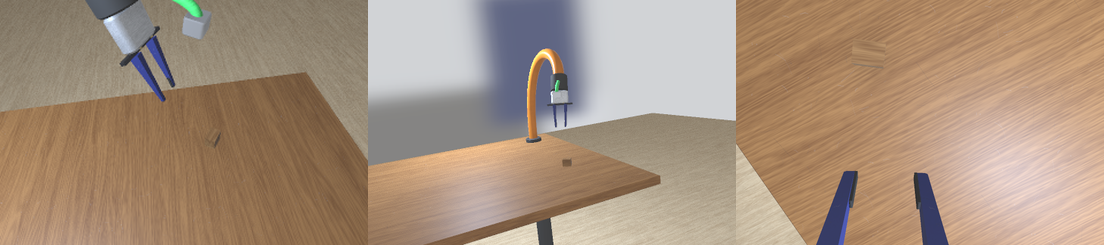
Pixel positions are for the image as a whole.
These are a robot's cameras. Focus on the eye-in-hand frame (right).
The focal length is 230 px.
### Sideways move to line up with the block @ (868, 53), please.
The arm's lateral step to align the jaws with the block @ (868, 53) is 0.020 m to the left.

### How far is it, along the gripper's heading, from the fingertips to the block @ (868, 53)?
In the pointing direction, the distance still to close between the jaws and the block @ (868, 53) is 0.137 m.

